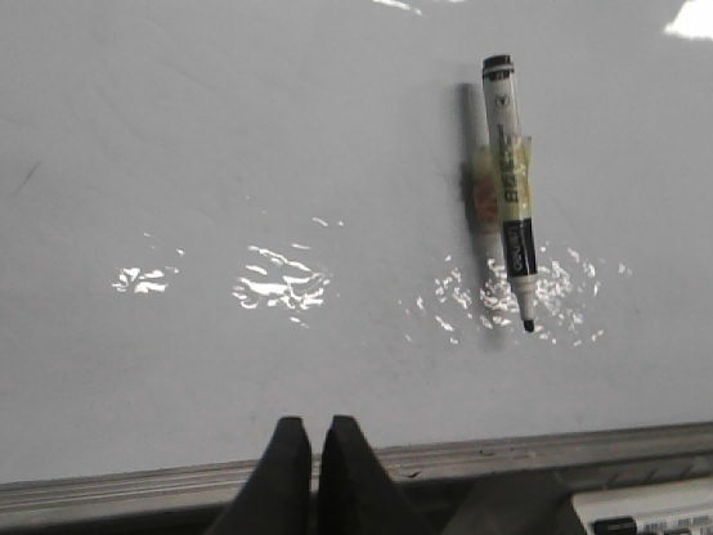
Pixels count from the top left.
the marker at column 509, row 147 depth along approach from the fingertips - 20.7 cm
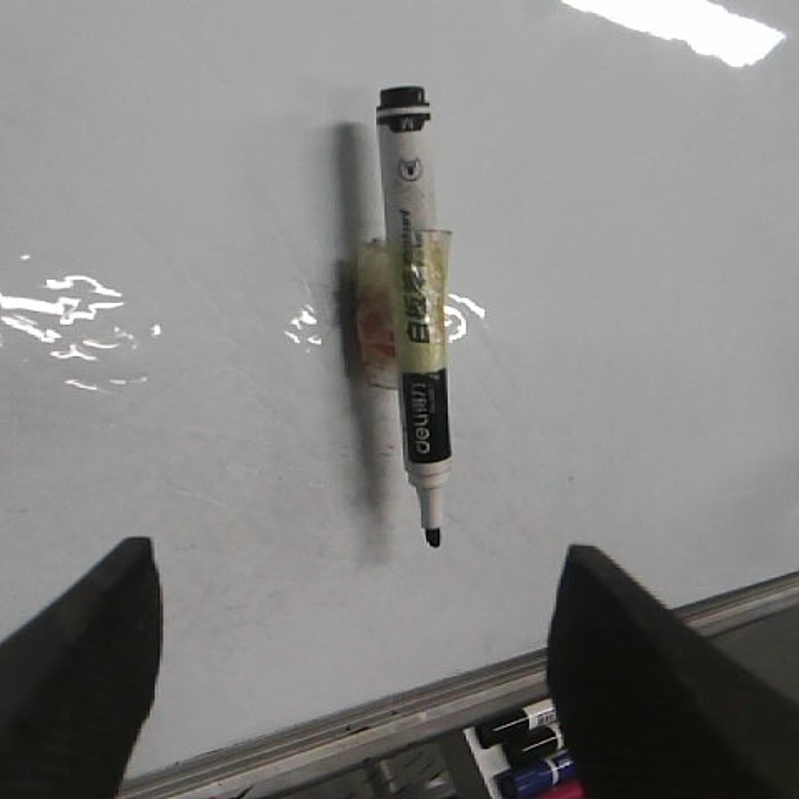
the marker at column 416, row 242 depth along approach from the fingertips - 13.1 cm
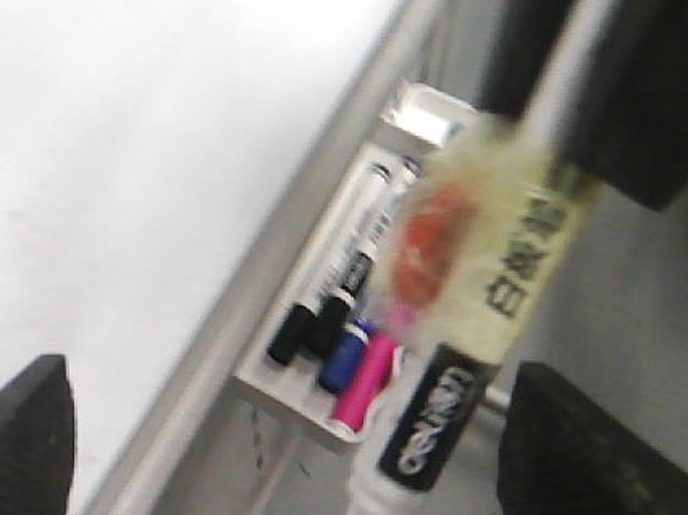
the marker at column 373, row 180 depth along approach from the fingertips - 37.4 cm
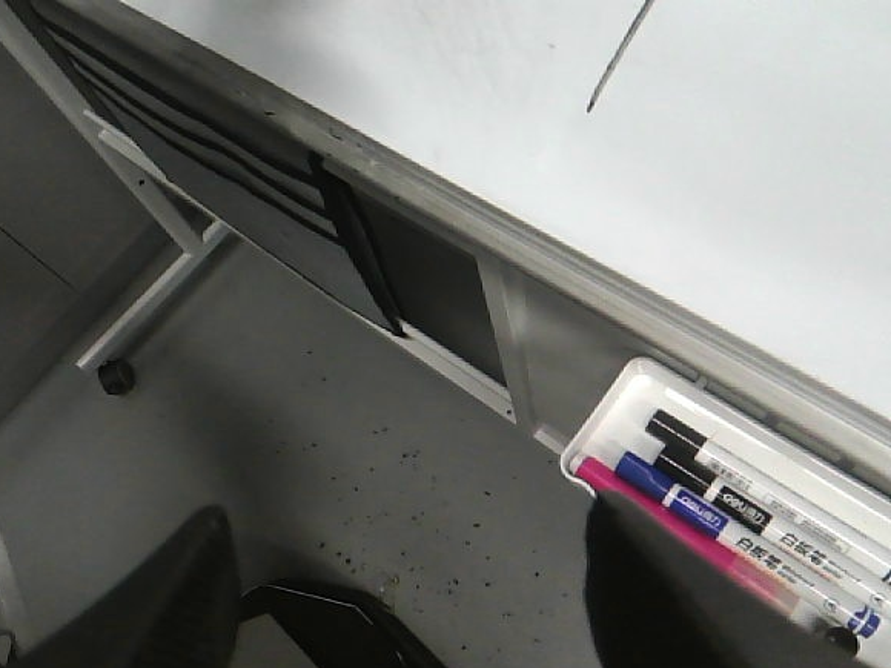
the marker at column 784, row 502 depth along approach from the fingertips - 24.8 cm
